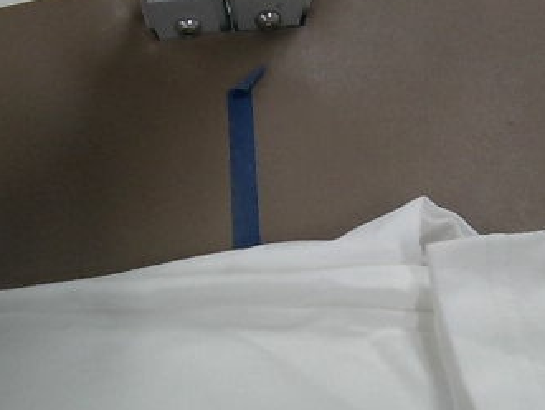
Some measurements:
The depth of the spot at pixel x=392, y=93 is 0.31 meters.
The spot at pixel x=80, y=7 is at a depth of 0.34 meters.
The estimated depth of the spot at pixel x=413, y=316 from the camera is 0.25 meters.
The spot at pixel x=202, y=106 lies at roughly 0.31 meters from the camera.
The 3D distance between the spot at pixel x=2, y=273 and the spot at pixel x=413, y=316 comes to 0.15 meters.
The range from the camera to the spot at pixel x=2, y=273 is 0.28 meters.
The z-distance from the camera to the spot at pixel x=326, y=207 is 0.28 meters.
